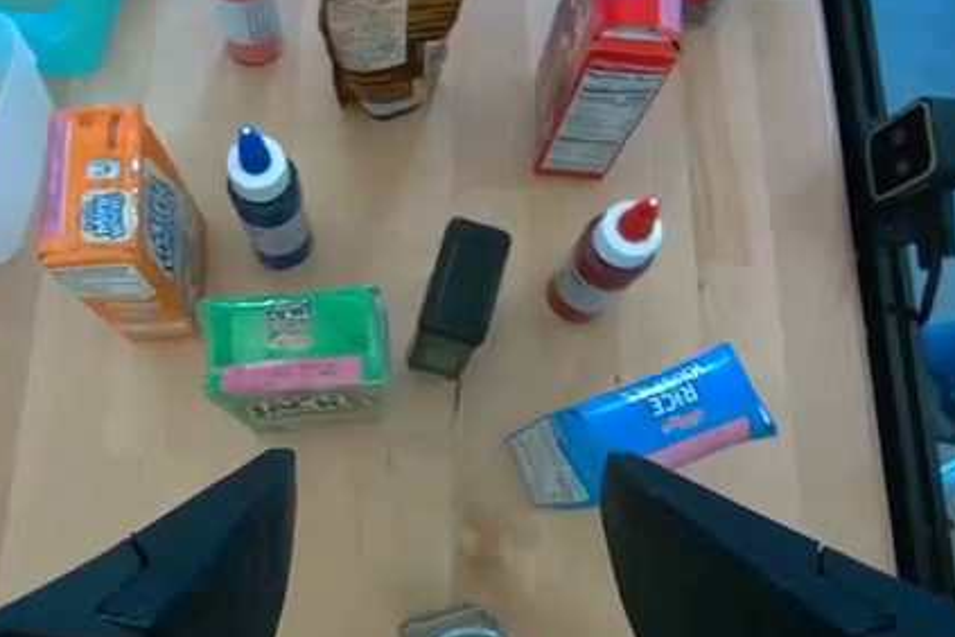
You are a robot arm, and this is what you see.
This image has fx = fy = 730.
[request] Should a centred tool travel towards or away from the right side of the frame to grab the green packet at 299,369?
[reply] away from
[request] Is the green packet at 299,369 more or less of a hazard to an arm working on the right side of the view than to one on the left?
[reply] less
